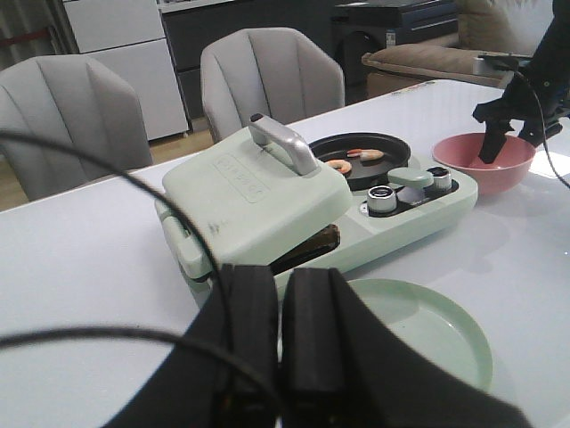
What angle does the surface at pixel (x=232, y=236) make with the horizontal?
14 degrees.
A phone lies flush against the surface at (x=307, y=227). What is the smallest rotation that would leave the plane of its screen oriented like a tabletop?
85 degrees.
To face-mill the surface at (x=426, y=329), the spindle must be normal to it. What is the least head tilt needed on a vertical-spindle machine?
2 degrees.
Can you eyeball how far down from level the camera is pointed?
30 degrees.
